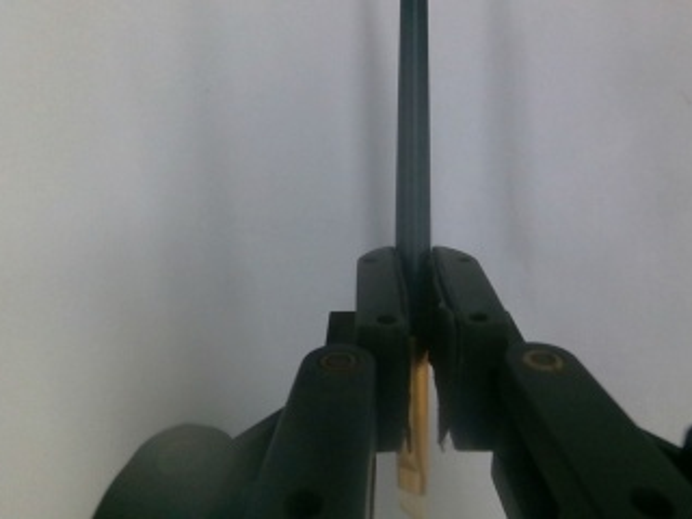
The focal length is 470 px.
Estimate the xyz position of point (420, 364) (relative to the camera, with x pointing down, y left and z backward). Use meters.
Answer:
(0.020, -0.015, -0.091)

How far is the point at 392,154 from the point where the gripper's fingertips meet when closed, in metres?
0.058

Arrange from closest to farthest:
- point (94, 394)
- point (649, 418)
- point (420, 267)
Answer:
point (420, 267) < point (649, 418) < point (94, 394)

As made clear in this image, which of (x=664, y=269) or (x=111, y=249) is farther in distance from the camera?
(x=111, y=249)

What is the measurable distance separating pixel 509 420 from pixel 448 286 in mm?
25

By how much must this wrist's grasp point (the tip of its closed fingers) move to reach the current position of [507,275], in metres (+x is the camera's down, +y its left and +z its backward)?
(-0.001, -0.037, -0.037)

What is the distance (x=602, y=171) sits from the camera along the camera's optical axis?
14.6 centimetres

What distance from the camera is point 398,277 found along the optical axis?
0.087 metres

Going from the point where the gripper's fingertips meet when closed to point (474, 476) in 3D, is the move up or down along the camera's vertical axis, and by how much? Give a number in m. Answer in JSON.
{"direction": "down", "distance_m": 0.063}

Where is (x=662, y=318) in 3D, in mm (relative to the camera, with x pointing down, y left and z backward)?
(19, -101, -143)

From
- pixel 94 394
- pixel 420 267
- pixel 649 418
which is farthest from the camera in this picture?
pixel 94 394

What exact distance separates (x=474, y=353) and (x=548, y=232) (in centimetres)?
9.0

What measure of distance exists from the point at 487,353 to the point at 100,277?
139mm

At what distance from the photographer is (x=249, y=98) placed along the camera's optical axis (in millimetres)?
159

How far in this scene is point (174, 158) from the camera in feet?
0.529

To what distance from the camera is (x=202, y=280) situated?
160mm

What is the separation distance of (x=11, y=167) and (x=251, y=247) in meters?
0.089

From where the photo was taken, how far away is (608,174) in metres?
0.145

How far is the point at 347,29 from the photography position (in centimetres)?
15.6

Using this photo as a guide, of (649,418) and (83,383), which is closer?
(649,418)

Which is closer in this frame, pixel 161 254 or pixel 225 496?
pixel 225 496

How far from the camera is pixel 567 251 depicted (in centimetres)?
14.6

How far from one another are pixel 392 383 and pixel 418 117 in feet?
0.162

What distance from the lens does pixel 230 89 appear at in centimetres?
16.0

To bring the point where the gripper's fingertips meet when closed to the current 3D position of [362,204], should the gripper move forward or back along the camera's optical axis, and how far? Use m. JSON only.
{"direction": "forward", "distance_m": 0.042}

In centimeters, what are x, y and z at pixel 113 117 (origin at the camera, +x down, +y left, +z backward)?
(-4.8, 7.9, -16.4)

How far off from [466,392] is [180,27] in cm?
15.3
